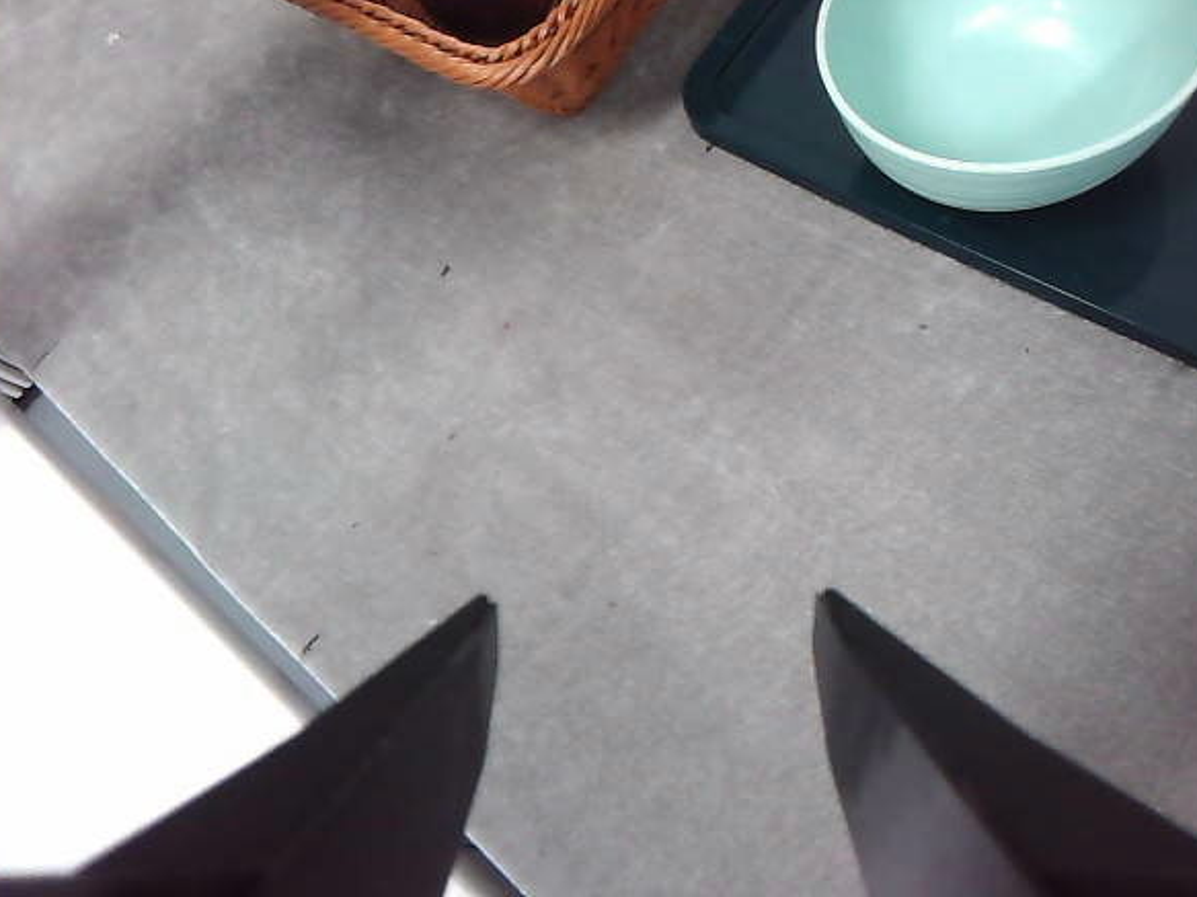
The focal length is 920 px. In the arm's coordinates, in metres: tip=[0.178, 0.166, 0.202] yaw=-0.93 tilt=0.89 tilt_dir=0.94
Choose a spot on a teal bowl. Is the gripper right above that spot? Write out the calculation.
Teal bowl: at (1007, 54)
Going straight down, the gripper lands at: (853, 764)
Gap right in the picture ≈ 0.082 m
Gap up in the picture ≈ 0.245 m
Picture right, in the arm's axes = (cos(yaw), sin(yaw)) = (cos(-0.93), sin(-0.93)) = (0.598, -0.802)
Picture up, in the arm's axes = (-sin(yaw), cos(yaw)) = (0.802, 0.598)
Move = gap right · picture right + gap up · picture up = 0.082 · (0.598, -0.802) + 0.245 · (0.802, 0.598) = (0.246, 0.081) m
Target = tip + move = (0.178, 0.166) + (0.246, 0.081) = (0.424, 0.247) m
Length of the move = √(0.246² + 0.081²) = 0.259 m
Lined up (within 0.02 m)? 0.259 ≥ 0.02, so no
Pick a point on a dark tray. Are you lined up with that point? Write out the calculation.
Dark tray: at (1171, 255)
Going straight down, the gripper lands at: (853, 764)
Gap right in the picture ≈ 0.117 m
Gap up in the picture ≈ 0.152 m
Picture right, in the arm's axes = (cos(yaw), sin(yaw)) = (cos(-0.93), sin(-0.93)) = (0.598, -0.802)
Picture up, in the arm's axes = (-sin(yaw), cos(yaw)) = (0.802, 0.598)
Move = gap right · picture right + gap up · picture up = 0.117 · (0.598, -0.802) + 0.152 · (0.802, 0.598) = (0.192, -0.003) m
Target = tip + move = (0.178, 0.166) + (0.192, -0.003) = (0.370, 0.163) m
Length of the move = √(0.192² + (-0.003)²) = 0.192 m
Lined up (within 0.02 m)? 0.192 ≥ 0.02, so no
